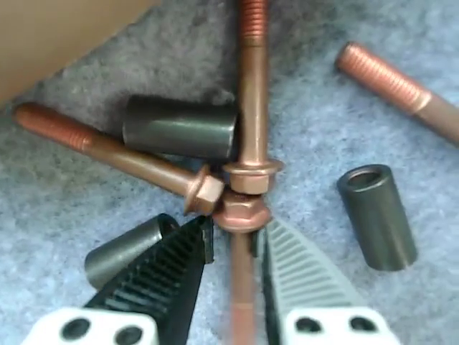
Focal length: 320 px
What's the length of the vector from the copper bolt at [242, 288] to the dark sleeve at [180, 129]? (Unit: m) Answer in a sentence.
The distance from the copper bolt at [242, 288] to the dark sleeve at [180, 129] is 0.06 m.
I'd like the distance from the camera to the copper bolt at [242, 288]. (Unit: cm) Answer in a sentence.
The copper bolt at [242, 288] is at a depth of 12 cm.
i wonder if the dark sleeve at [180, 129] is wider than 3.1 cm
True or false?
False
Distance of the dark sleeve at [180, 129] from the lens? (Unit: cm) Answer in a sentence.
Measured from the camera, the dark sleeve at [180, 129] is 9 cm away.
